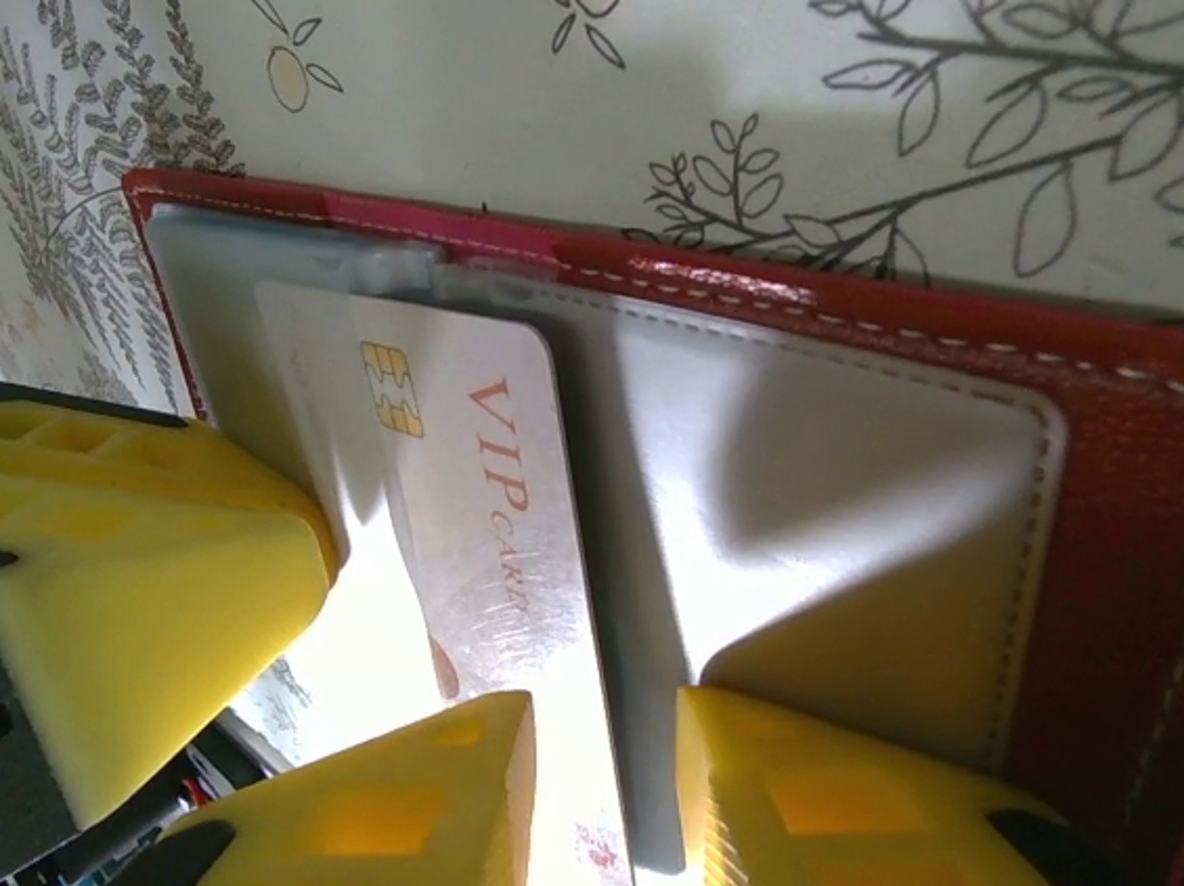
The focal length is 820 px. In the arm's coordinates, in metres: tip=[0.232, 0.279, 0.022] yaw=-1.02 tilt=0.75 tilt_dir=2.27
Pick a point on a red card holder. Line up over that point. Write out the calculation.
Red card holder: pixel (1138, 677)
Where the gripper would land: (646, 691)
Offset right in the image ≈ 0.044 m
Offset up in the image ≈ 0.031 m
Image right, in the arm's axes = (cos(yaw), sin(yaw)) = (cos(-1.02), sin(-1.02)) = (0.523, -0.852)
Image up, in the arm's axes = (-sin(yaw), cos(yaw)) = (0.852, 0.523)
Move = offset right × image right + offset up × image up = 0.044 × (0.523, -0.852) + 0.031 × (0.852, 0.523) = (0.049, -0.021) m
Target = tip + move = (0.232, 0.279) + (0.049, -0.021) = (0.281, 0.258) m
Distance to move = √(0.049² + (-0.021)²) = 0.053 m
Lined up before the move (within 0.02 m)? 0.053 ≥ 0.02, so no
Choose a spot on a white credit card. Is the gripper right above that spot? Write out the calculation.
White credit card: pixel (453, 390)
Where the gripper would land: (646, 691)
Offset right in the image ≈ -0.023 m
Offset up in the image ≈ 0.034 m
Image right, in the arm's axes = (cos(yaw), sin(yaw)) = (cos(-1.02), sin(-1.02)) = (0.523, -0.852)
Image up, in the arm's axes = (-sin(yaw), cos(yaw)) = (0.852, 0.523)
Move = offset right × image right + offset up × image up = -0.023 × (0.523, -0.852) + 0.034 × (0.852, 0.523) = (0.017, 0.037) m
Target = tip + move = (0.232, 0.279) + (0.017, 0.037) = (0.249, 0.316) m
Distance to move = √(0.017² + 0.037²) = 0.041 m
Lined up (within 0.02 m)? 0.041 ≥ 0.02, so no
